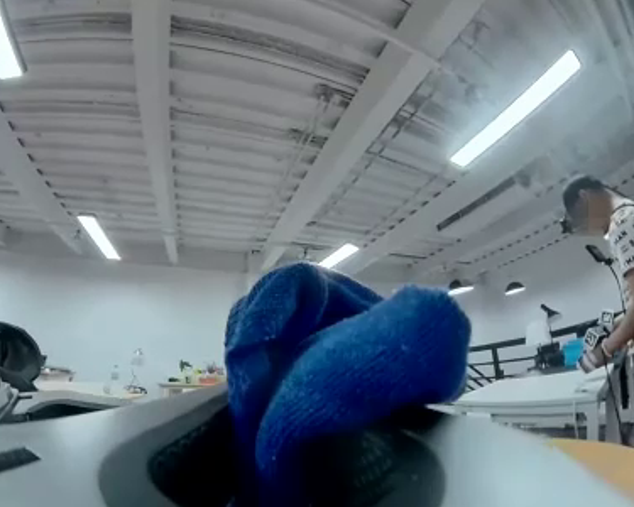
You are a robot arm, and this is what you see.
Question: Looking at this photo, what's the depth of the cloth seen at (325, 387)?
Answer: Approx. 0.07 meters.

Question: Quick one: depth of the surface at (87, 195)?
Answer: Approx. 2.32 meters.

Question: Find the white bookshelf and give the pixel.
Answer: Not in frame.

